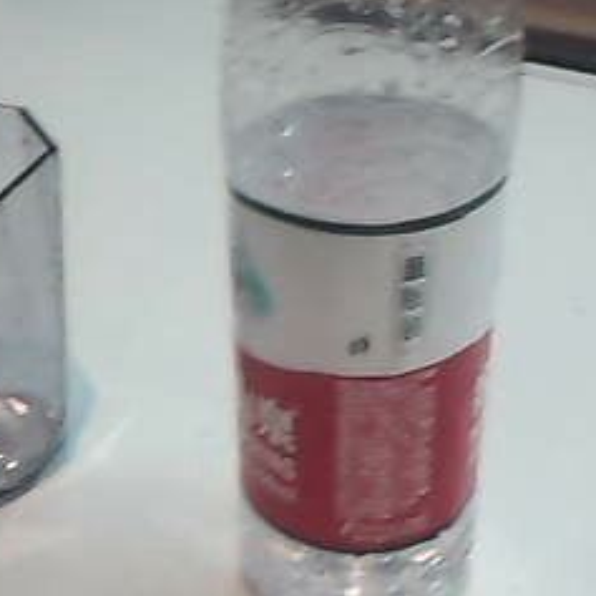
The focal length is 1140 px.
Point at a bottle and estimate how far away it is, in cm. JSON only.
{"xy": [375, 33], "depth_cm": 21.0}
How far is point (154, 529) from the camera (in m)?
0.333
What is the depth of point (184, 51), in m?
0.660
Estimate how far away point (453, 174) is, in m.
0.224
